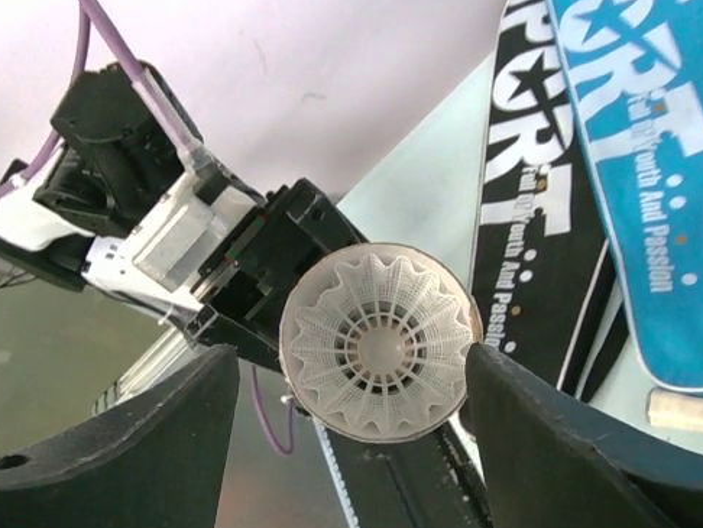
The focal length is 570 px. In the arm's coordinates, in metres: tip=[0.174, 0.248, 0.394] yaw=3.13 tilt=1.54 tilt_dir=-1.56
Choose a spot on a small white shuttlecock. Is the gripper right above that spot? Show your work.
Small white shuttlecock: at (378, 334)
Going straight down, the gripper lands at: (447, 412)
Error right in the image ≈ -0.012 m
Error up in the image ≈ 0.025 m
Image right, in the arm's axes = (cos(yaw), sin(yaw)) = (cos(3.13), sin(3.13)) = (-1.000, 0.012)
Image up, in the arm's axes = (-sin(yaw), cos(yaw)) = (-0.012, -1.000)
Move = error right × image right + error up × image up = -0.012 × (-1.000, 0.012) + 0.025 × (-0.012, -1.000) = (0.012, -0.025) m
New position = tip + move = (0.174, 0.248) + (0.012, -0.025) = (0.186, 0.223) m
Distance to move = √(0.012² + (-0.025)²) = 0.028 m
Lined up (within 0.02 m)? 0.028 ≥ 0.02, so no
